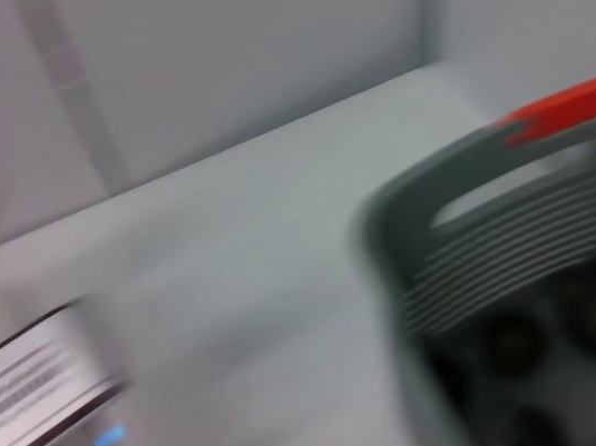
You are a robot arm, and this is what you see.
Which is closest to the camera between the spot at (116, 43) and the spot at (559, 208)? Answer in JSON.
Answer: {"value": "spot at (559, 208)"}
Now find how far the spot at (397, 234) is from the spot at (477, 51). In inches, please. A rough figure will do. Answer in JSON.
Answer: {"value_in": 12}
What's the z-distance of the spot at (477, 51) from the camera? In inches, please. A rough figure will do. Answer in JSON.
Answer: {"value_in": 25}
If you measured straight from the spot at (458, 299) to the spot at (116, 43) with a ruler, what would you get? In inches, please. A rough figure will do. Answer in JSON.
Answer: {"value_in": 15}
In terms of depth, which comes first from the camera: the spot at (397, 234) or the spot at (458, 299)? Answer in JSON.
Answer: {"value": "spot at (397, 234)"}
what depth is the spot at (273, 47) at
In inches, please. A rough figure will do. Answer in JSON.
Answer: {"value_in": 28}
Tell me the distance from the camera to the spot at (65, 166). In inches, please. A rough figure will do. Answer in JSON.
Answer: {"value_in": 27}
